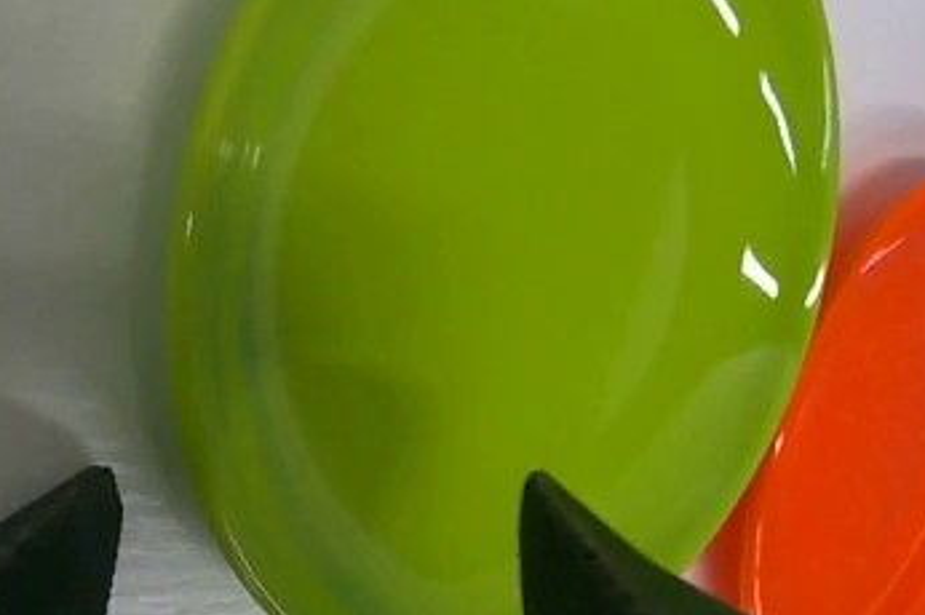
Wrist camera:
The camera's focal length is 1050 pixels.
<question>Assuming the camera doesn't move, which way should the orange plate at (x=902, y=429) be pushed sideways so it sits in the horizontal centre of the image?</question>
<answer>Left.</answer>
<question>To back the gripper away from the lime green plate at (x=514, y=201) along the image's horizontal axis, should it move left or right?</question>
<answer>Left.</answer>
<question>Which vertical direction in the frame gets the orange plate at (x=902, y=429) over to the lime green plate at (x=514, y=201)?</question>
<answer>Up.</answer>
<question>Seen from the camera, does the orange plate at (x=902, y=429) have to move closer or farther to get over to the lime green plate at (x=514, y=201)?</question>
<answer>Closer.</answer>
